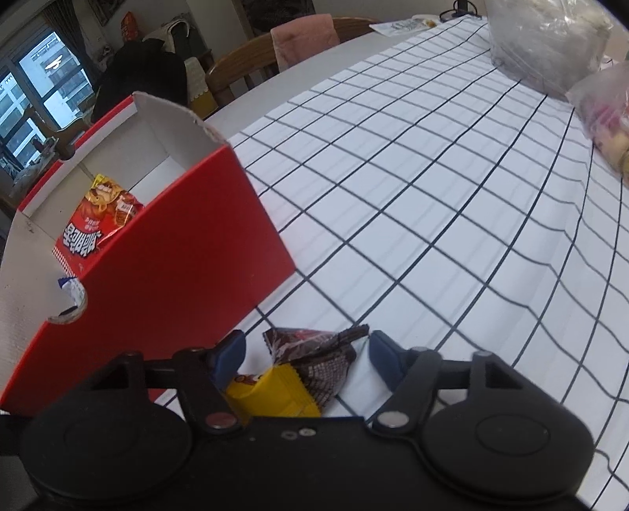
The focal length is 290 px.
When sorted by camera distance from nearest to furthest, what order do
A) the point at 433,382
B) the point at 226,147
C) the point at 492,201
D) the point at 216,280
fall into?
1. the point at 433,382
2. the point at 226,147
3. the point at 216,280
4. the point at 492,201

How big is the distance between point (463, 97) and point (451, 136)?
3.78 inches

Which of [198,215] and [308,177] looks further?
[308,177]

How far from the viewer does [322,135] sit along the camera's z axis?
0.28 meters

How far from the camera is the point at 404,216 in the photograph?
0.21 metres

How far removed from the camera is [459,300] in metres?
0.17

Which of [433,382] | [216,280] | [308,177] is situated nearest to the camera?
[433,382]

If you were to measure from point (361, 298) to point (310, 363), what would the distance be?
0.07 meters

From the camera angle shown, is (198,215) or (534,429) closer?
(534,429)

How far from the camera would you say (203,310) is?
164 millimetres

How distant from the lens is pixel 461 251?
0.594ft

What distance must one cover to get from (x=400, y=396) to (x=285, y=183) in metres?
0.22

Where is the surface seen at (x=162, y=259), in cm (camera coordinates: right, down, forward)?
(-6.9, -0.4, 12.6)

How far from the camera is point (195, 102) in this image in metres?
1.50

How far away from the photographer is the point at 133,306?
0.13 m

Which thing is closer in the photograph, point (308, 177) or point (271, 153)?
point (308, 177)

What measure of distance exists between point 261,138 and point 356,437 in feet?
1.04

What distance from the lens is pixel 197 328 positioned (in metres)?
0.17

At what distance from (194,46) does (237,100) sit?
159.2 cm

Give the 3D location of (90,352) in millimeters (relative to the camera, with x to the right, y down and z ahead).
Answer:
(-116, 45, 119)

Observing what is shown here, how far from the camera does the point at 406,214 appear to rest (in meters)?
0.21

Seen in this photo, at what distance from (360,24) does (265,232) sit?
0.66 m

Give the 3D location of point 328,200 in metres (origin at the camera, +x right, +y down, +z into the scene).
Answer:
(0.016, -0.055, 0.233)
